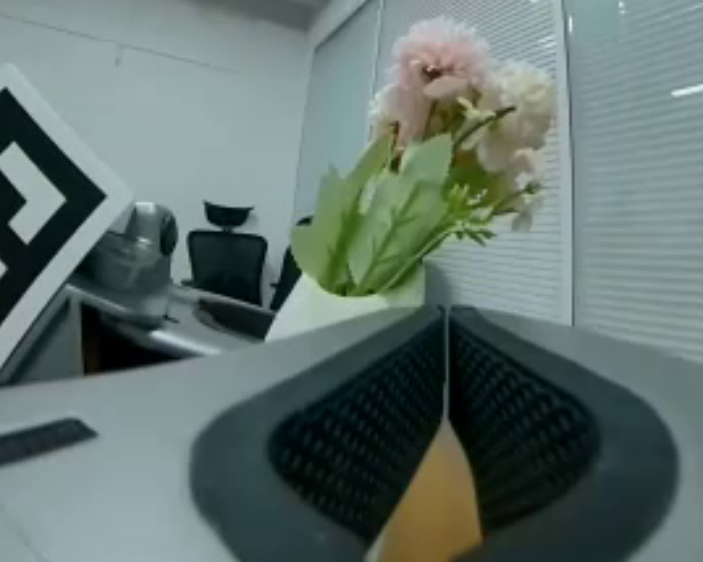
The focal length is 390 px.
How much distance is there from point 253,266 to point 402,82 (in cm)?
263.5

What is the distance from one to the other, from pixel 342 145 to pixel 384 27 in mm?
649

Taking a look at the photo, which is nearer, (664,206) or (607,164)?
(664,206)

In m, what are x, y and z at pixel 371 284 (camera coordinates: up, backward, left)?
(-0.002, -0.167, -0.008)

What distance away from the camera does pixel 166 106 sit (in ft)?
8.194

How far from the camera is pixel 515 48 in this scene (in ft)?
2.910

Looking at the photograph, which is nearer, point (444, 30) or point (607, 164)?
point (444, 30)

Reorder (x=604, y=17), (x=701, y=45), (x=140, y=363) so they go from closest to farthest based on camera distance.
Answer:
1. (x=140, y=363)
2. (x=701, y=45)
3. (x=604, y=17)

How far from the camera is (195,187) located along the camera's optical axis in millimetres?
2654

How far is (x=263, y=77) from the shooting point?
8.709 ft

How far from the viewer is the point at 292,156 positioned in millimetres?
2799

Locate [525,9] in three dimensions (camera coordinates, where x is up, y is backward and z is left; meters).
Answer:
(0.724, -0.830, -0.464)

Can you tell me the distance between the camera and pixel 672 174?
1.877ft

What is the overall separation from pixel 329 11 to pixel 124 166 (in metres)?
1.711

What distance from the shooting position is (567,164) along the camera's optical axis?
0.778 meters

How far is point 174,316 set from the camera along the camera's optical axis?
0.143 metres

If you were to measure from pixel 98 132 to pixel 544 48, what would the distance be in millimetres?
2714

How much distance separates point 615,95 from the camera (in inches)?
25.53

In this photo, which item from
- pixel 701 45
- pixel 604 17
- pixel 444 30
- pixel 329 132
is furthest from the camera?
pixel 329 132

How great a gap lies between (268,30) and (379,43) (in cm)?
143.9

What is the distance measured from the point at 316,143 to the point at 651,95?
2051 millimetres

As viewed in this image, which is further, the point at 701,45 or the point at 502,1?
the point at 502,1

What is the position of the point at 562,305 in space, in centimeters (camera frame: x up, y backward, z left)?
(-8.1, -83.7, -45.9)
